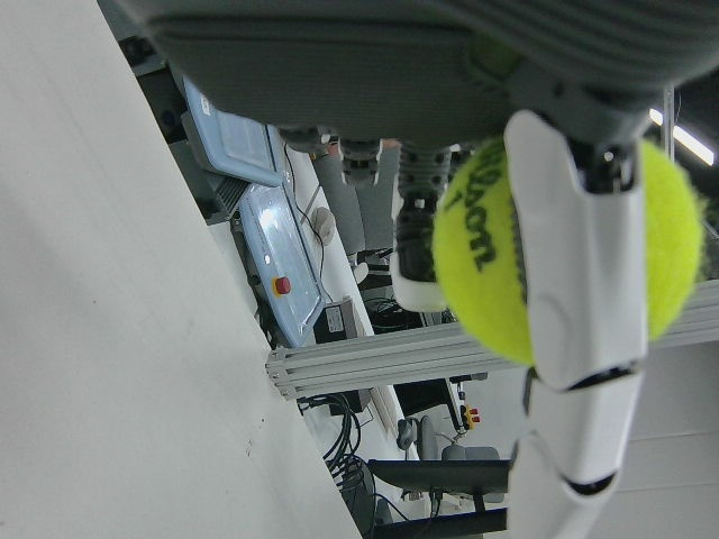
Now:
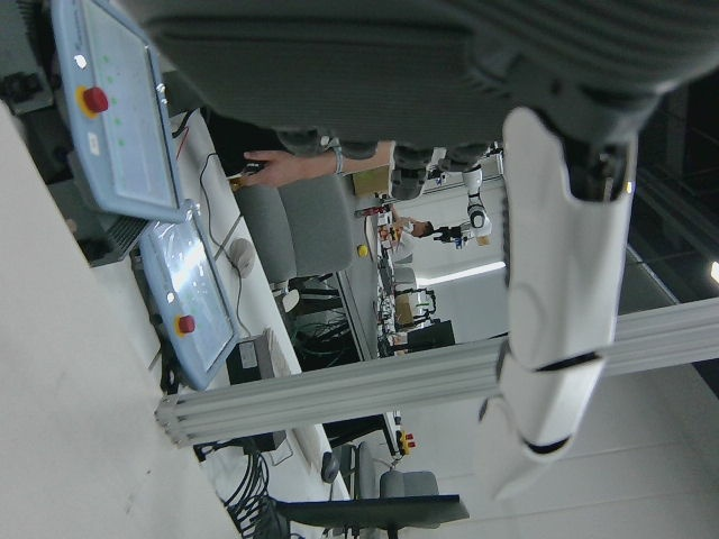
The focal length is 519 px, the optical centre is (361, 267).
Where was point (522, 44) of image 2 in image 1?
on the gripper
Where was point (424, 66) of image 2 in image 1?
on the gripper
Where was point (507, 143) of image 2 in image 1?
on the gripper
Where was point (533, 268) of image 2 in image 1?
moved
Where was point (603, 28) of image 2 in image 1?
on the gripper
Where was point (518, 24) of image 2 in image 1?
on the gripper
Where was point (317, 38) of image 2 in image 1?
on the gripper
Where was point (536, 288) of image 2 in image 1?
moved
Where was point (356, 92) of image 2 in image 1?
on the gripper
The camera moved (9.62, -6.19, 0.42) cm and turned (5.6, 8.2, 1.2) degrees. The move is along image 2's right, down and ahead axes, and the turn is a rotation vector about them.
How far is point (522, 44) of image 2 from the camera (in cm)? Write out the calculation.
In image 1: it moves with the camera, so can't triangulate
Depth ≈ 6.7 cm
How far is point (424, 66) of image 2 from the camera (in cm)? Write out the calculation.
In image 1: it moves with the camera, so can't triangulate
Depth ≈ 7.8 cm
